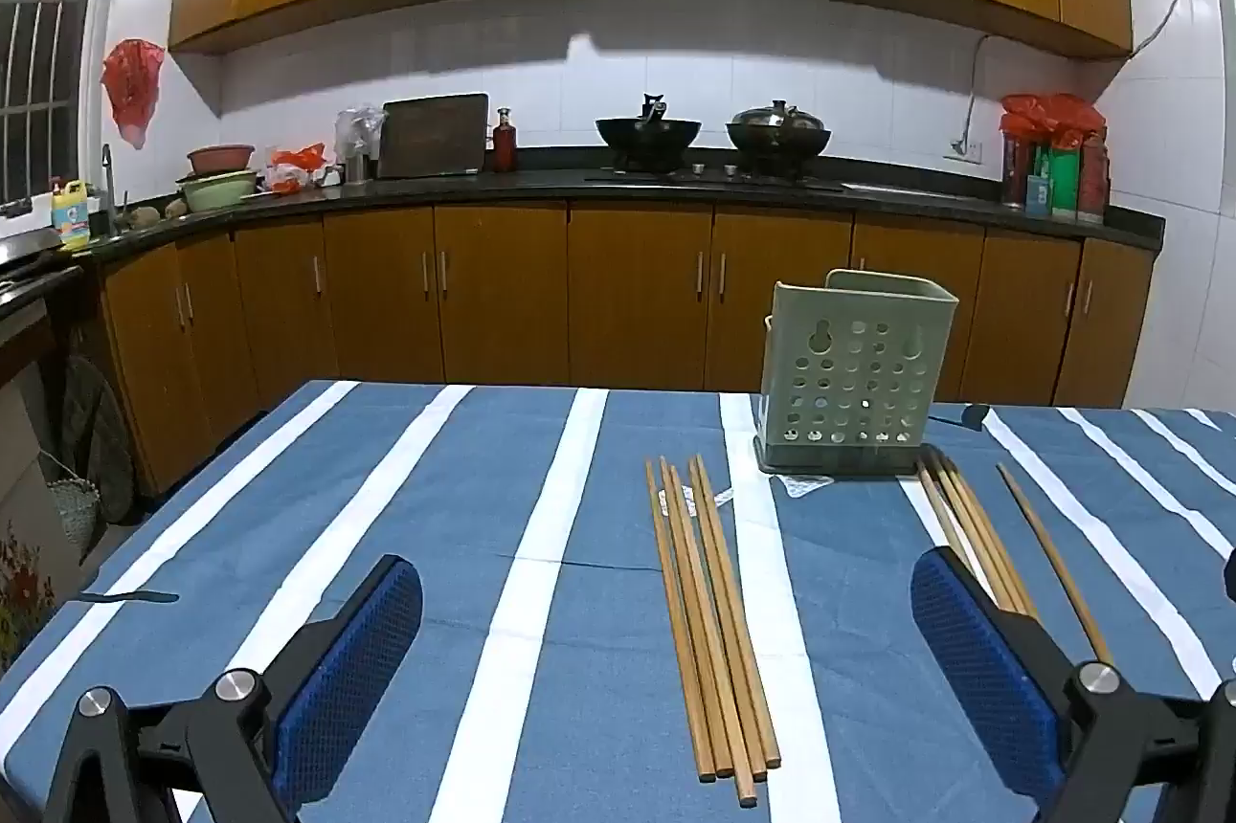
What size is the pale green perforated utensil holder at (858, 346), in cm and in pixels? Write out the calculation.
Physical size: about 16.1 cm
Opposite edges: (847, 474), (865, 272)
Size in pixels = sqrt((865 - 847)^2 + (474 - 272)^2) = 203 px
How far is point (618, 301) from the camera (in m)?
1.618
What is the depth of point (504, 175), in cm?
183.2
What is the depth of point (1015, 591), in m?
0.302
